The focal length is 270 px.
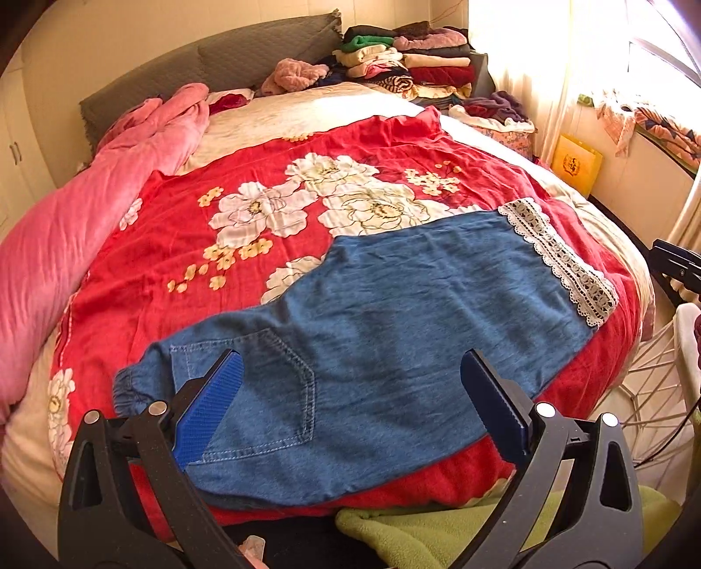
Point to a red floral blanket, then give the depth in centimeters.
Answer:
(184, 227), 35.4 centimeters

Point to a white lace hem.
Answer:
(557, 258)

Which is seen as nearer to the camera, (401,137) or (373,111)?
(401,137)

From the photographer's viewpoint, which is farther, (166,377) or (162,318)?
(162,318)

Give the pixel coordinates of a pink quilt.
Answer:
[88, 218]

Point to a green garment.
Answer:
(429, 530)

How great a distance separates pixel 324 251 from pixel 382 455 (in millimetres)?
225

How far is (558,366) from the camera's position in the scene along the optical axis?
19.2 centimetres

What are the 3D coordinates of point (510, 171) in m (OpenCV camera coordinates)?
(0.292, -0.197, 0.402)

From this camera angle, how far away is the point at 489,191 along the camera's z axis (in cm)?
37.7

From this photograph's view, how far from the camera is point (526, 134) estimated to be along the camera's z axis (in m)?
1.162

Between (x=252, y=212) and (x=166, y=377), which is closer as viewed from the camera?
(x=166, y=377)

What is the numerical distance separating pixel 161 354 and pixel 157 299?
0.142 metres

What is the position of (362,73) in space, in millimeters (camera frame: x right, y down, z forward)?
(77, -1319, 1361)

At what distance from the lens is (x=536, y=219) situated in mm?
296

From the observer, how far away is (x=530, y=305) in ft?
0.757

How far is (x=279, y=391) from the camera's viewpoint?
197mm

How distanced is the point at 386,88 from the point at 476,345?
1.700 m

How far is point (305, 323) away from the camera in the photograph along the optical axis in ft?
0.742

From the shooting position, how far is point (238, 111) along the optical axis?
1.151 m

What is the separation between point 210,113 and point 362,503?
6.058ft
